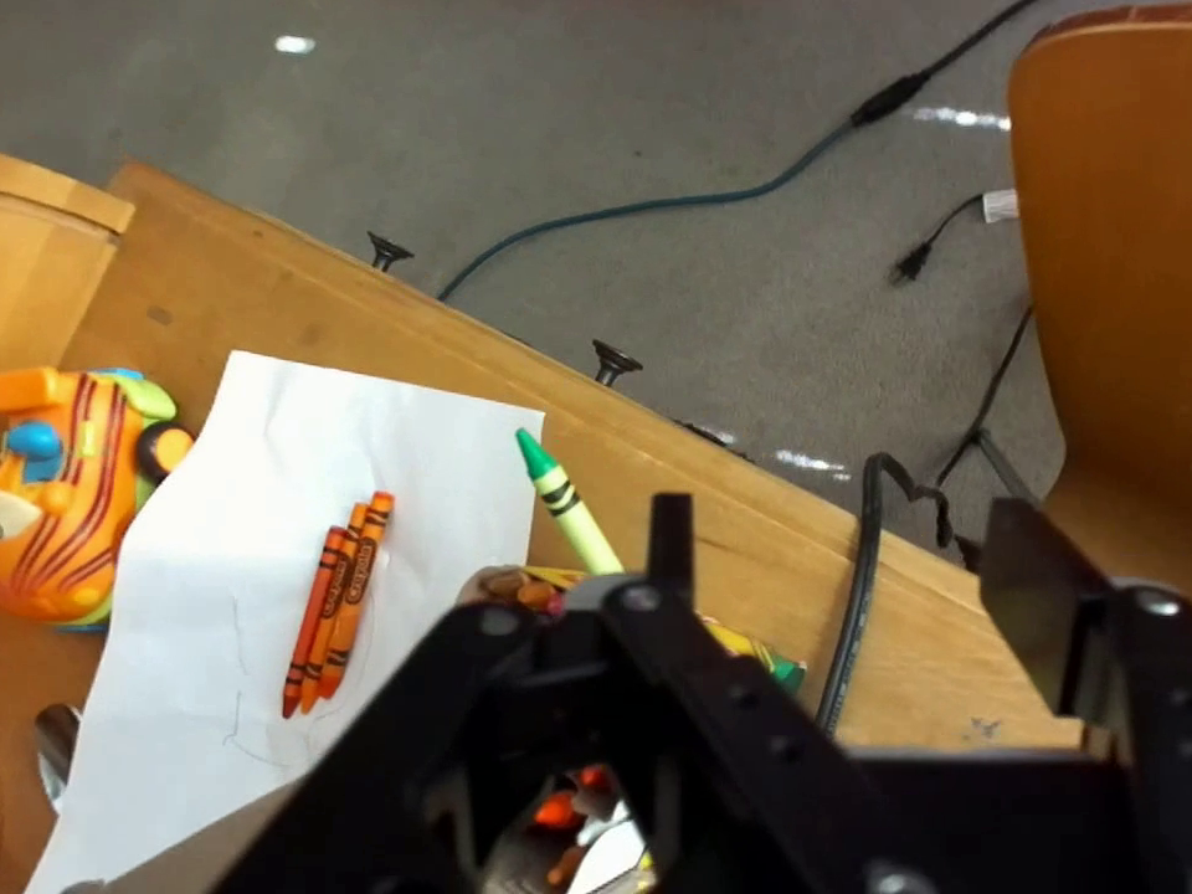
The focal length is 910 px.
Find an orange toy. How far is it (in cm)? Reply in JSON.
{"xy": [62, 509], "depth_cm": 39.6}
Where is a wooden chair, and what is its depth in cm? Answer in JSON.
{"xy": [1160, 311], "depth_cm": 38.3}
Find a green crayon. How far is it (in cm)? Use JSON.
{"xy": [574, 509], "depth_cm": 22.8}
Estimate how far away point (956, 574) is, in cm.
30.8
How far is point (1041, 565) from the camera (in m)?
0.14
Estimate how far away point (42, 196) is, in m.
0.46
